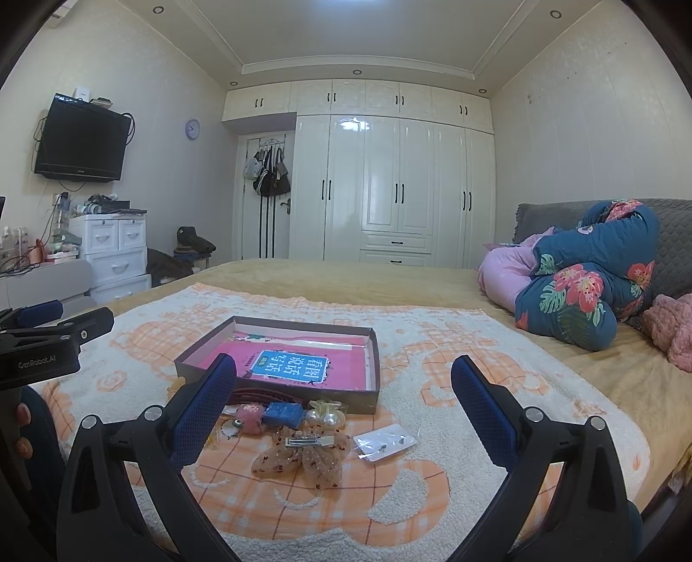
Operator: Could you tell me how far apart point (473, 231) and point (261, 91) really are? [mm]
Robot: 3057 mm
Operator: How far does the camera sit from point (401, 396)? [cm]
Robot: Somewhere near 35.2 cm.
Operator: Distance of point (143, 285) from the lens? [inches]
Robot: I'd say 55.6 in.
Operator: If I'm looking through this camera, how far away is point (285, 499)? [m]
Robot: 0.172 m or so.
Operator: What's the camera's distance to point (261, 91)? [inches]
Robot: Depth: 99.8 in.
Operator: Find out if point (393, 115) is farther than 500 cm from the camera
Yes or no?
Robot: no
